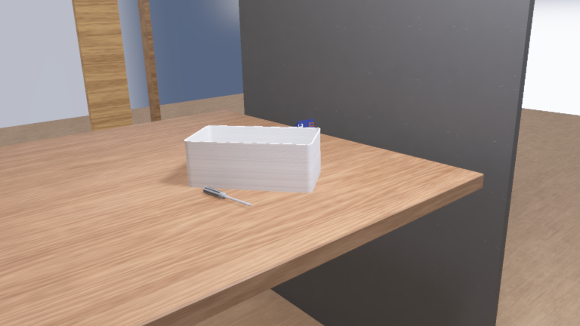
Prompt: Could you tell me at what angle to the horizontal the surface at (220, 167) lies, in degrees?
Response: 90

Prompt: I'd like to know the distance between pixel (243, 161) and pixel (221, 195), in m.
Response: 0.07

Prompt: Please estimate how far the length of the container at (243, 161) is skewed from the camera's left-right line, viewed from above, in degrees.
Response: 11

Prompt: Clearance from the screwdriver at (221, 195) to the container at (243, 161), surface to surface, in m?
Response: 0.02

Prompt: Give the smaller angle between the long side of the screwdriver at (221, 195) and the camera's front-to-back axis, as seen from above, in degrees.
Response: 49

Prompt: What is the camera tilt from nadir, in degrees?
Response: 72

